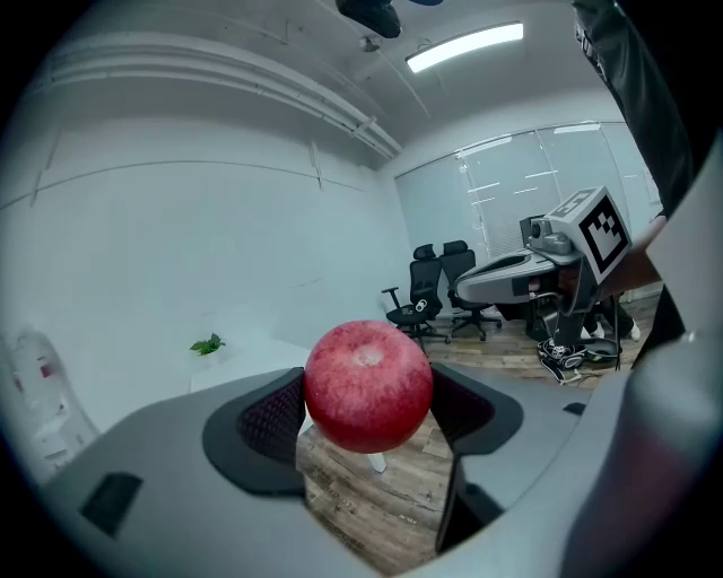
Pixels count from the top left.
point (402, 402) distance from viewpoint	0.2 ft
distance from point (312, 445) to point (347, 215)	7.1 ft
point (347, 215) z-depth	6.1 ft
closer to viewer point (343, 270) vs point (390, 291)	Point (343, 270)
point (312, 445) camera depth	3.0 ft
